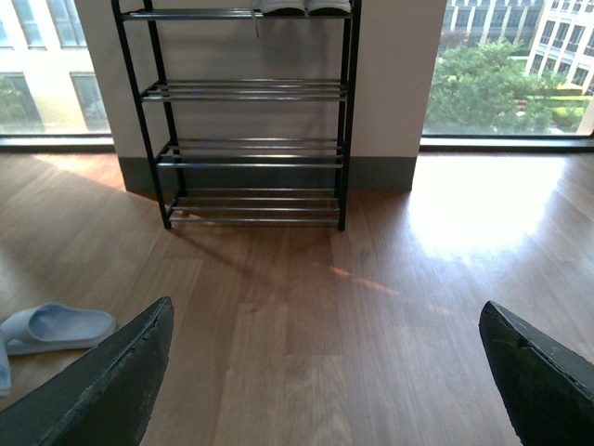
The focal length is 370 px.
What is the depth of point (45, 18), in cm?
126.4
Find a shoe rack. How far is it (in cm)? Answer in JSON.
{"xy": [273, 204], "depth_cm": 116.4}
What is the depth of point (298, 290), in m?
0.827
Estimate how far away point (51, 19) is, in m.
1.265
